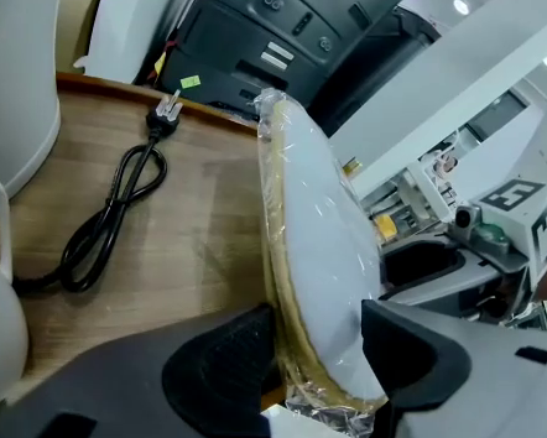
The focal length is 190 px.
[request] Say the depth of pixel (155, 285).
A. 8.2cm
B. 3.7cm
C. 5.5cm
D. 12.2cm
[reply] D
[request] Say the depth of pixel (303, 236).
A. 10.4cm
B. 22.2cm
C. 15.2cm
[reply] A
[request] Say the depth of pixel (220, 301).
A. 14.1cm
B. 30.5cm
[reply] A
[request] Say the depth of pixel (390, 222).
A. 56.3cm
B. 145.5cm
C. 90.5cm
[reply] B
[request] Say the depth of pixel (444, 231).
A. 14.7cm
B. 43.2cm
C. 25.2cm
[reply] A
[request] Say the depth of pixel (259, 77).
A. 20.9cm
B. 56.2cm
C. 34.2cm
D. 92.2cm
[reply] B
